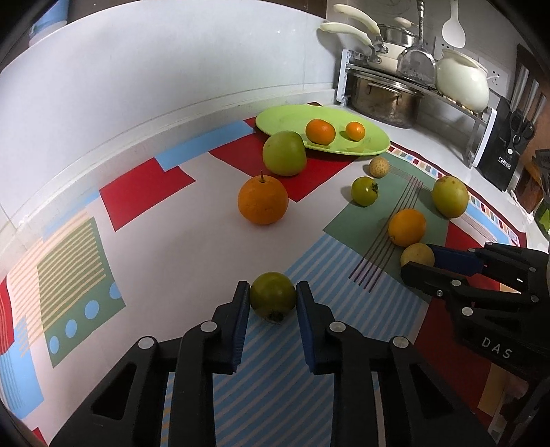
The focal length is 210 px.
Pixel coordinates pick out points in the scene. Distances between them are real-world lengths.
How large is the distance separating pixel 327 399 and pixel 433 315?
0.102 metres

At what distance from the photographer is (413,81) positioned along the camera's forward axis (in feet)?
0.993

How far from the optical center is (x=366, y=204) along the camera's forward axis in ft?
0.617

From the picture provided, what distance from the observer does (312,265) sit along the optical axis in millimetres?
150

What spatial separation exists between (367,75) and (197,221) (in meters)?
0.493

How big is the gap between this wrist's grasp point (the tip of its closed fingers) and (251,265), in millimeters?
27

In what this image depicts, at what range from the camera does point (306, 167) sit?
23.8cm

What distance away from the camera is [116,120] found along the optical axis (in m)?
0.181

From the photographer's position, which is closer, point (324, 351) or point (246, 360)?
point (324, 351)

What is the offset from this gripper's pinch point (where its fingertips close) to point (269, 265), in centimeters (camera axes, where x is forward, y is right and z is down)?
(2.0, -0.2, -1.2)

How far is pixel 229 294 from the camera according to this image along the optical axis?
0.440ft

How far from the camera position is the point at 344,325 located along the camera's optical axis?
3.06 inches

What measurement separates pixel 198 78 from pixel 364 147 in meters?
0.263

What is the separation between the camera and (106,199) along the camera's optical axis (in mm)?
190

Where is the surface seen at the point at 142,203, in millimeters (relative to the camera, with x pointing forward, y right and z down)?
(193, -138, -31)

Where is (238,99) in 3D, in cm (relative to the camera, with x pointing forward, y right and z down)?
(30.2, -5.8, -22.5)

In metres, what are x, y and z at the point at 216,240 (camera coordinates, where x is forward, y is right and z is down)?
(0.165, -0.045, 0.006)

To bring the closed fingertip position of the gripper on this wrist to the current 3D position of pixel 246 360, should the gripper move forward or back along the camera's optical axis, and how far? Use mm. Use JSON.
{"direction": "back", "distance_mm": 25}

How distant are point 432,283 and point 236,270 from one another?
0.137 meters

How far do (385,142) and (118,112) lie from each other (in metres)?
0.382

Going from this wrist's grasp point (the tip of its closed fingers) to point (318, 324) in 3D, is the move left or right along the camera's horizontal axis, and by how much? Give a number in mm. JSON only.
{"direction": "right", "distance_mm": 20}

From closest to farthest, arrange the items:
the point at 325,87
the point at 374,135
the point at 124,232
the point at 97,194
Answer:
the point at 124,232 < the point at 97,194 < the point at 374,135 < the point at 325,87

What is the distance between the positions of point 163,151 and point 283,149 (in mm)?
171

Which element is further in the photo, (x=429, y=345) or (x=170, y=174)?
(x=170, y=174)

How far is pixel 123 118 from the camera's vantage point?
18.9 cm

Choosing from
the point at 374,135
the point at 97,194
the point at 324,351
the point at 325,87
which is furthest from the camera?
the point at 325,87
